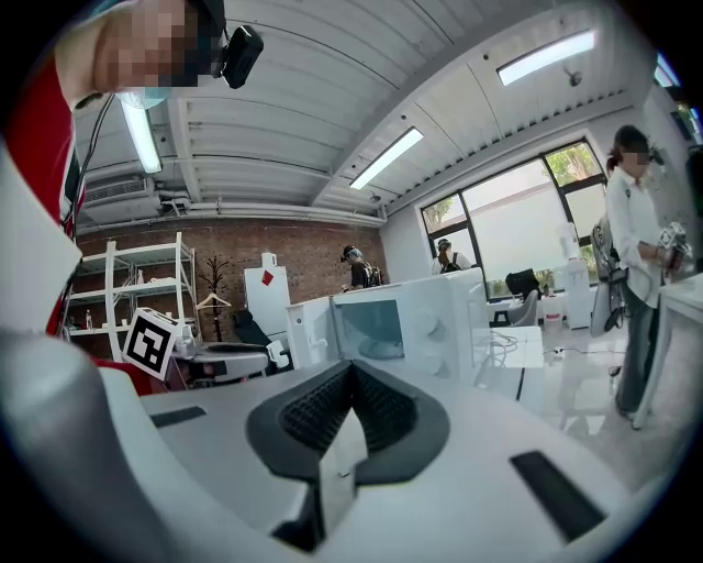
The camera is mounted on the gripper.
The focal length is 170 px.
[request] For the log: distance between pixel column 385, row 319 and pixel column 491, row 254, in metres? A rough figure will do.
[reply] about 3.08 metres
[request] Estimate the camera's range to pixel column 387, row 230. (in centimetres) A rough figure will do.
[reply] about 386 centimetres
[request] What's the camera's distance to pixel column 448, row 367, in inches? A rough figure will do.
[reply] about 9 inches
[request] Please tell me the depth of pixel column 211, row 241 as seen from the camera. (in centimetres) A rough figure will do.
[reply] about 207 centimetres
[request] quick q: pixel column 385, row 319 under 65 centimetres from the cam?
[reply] yes
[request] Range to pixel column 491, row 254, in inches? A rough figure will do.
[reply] about 94 inches
